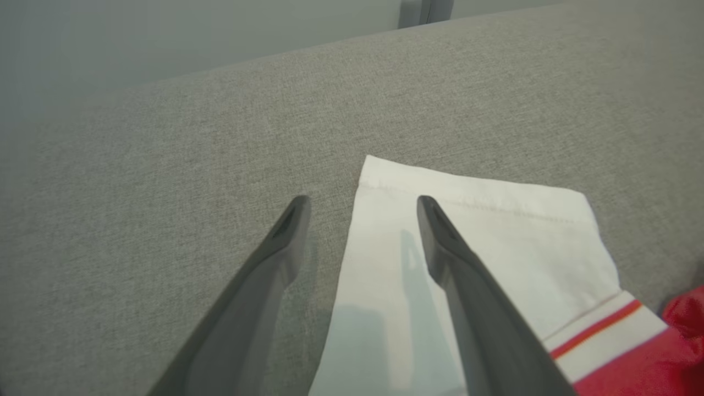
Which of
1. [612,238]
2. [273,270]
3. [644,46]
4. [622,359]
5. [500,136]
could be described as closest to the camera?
[273,270]

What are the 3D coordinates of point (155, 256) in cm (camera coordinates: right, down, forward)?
(-10.2, 3.5, 13.7)

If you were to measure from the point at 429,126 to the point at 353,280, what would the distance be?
0.350 feet

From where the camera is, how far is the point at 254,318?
0.065m

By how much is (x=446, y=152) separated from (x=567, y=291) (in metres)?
0.091

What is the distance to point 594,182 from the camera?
0.490 feet

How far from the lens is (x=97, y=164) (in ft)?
0.552

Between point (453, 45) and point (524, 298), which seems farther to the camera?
point (453, 45)

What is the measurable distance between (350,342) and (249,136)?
0.436 feet

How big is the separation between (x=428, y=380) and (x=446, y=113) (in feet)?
0.493

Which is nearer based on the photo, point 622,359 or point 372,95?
point 622,359

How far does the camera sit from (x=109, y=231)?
0.144 m

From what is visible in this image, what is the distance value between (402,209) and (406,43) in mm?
153

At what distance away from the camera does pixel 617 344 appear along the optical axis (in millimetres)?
109

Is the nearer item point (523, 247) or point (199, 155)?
point (523, 247)

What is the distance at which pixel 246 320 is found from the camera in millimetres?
63

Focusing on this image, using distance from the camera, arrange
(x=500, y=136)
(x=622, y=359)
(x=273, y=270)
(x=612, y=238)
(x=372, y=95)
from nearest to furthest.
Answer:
(x=273, y=270) < (x=622, y=359) < (x=612, y=238) < (x=500, y=136) < (x=372, y=95)

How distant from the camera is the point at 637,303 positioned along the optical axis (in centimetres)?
11.7

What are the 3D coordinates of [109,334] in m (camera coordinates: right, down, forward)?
(-0.115, 0.069, 0.121)

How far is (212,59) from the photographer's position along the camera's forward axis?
1.550ft

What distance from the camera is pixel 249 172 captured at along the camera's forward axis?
159 mm

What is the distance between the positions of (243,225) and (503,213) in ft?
0.456

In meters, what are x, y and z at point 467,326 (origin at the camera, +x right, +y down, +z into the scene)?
(0.027, 0.033, 0.063)
